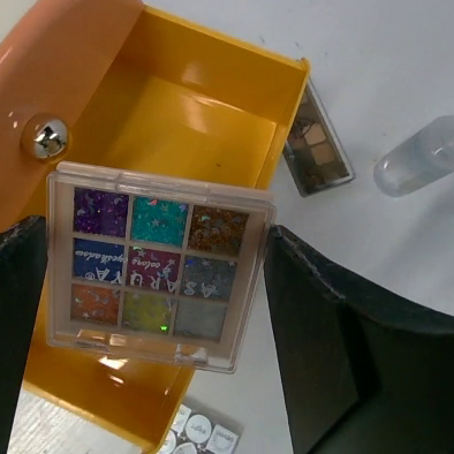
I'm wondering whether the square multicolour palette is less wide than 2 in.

nope

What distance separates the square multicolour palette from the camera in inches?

5.6 in

